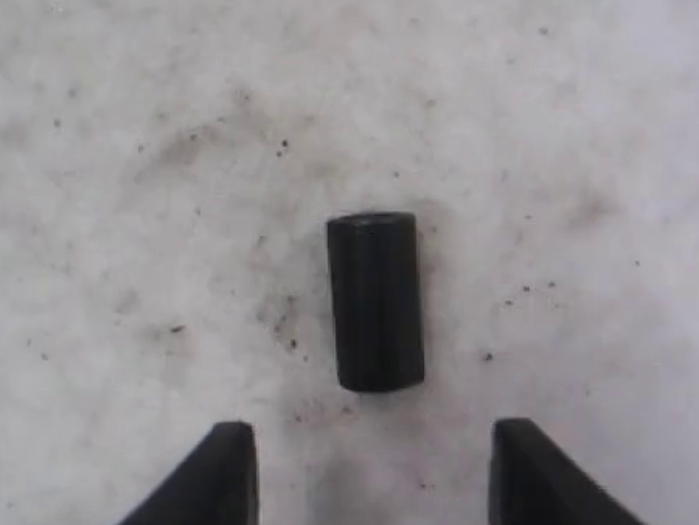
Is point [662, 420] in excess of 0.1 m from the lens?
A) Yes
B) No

A

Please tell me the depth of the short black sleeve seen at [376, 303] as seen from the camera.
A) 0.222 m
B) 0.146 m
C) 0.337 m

B

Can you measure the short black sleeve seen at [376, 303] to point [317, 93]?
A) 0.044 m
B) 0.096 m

A

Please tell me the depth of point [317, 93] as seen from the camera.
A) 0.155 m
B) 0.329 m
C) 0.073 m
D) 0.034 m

A

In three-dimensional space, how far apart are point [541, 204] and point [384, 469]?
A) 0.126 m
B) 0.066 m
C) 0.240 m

B

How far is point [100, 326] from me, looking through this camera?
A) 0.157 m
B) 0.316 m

A

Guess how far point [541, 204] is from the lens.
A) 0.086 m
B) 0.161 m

B

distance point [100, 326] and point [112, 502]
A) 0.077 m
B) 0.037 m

B

